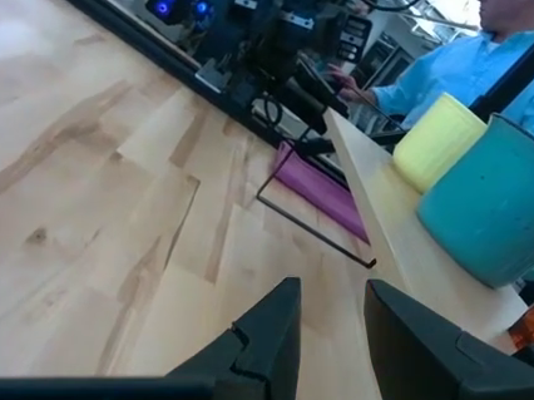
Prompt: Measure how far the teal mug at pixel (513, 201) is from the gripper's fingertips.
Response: 0.230 m

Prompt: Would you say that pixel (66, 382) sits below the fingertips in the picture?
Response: yes

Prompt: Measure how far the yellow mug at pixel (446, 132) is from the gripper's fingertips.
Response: 0.351 m

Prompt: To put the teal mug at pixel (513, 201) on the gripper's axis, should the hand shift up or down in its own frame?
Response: down

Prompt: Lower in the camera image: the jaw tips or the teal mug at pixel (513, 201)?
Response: the jaw tips

